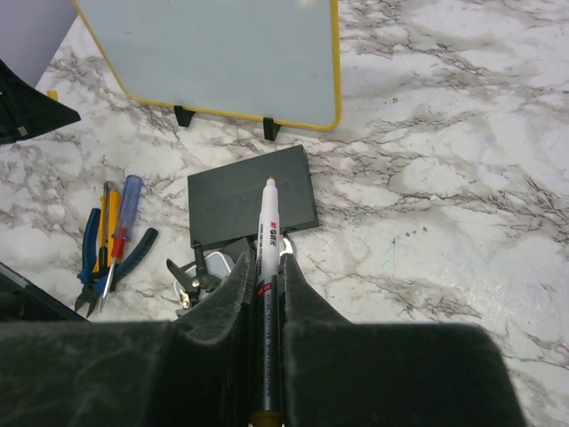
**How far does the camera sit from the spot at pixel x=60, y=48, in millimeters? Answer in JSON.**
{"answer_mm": 662}

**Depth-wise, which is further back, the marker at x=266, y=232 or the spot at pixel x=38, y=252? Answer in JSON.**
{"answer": "spot at pixel x=38, y=252"}

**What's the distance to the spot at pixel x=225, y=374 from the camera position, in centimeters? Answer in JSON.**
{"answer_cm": 6.0}

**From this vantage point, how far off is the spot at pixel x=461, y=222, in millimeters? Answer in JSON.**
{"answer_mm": 369}

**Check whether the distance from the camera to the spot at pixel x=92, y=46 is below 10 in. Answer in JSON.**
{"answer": false}

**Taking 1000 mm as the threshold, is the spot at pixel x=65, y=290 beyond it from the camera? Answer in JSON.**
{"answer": false}

